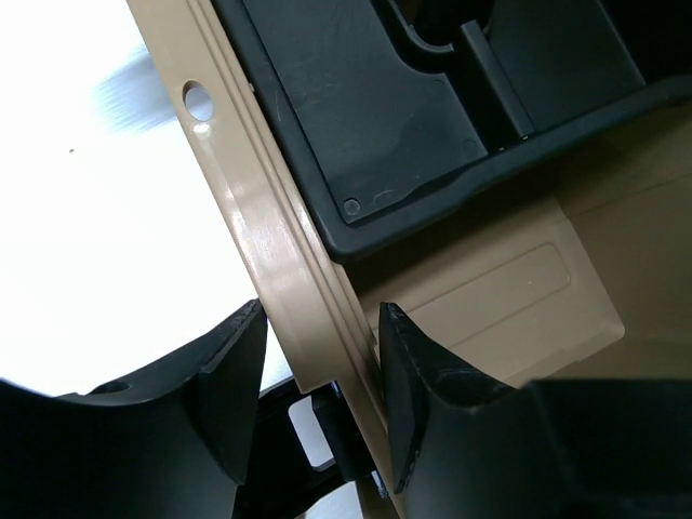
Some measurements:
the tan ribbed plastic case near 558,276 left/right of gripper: Right.
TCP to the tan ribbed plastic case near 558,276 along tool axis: 8.8 cm.
